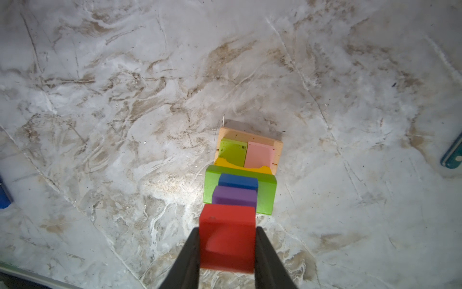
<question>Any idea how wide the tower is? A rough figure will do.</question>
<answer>0.06 meters.</answer>
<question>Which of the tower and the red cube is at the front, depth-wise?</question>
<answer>The red cube.</answer>
